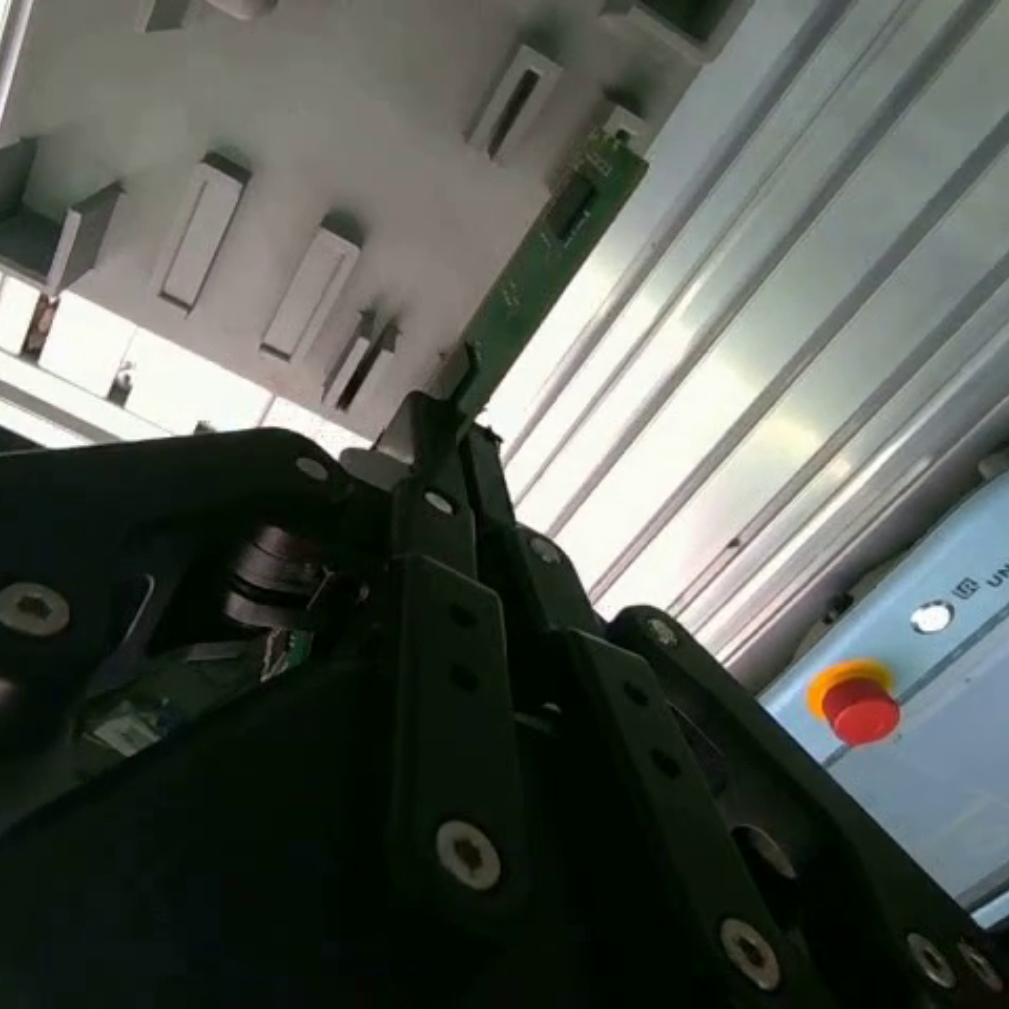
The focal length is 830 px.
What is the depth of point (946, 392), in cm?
34.3
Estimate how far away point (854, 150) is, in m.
0.298
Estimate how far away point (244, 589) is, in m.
0.109
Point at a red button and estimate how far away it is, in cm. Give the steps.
Position in the image: (858, 705)
Edges: (845, 682), (878, 740)
Apparent size = √((878 - 845)² + (740 - 682)²) = 67 px
True size ≈ 3.0 cm
Depth = focal length × true size / apparent size = 830 × 3.0 / 67 = 37.2 cm
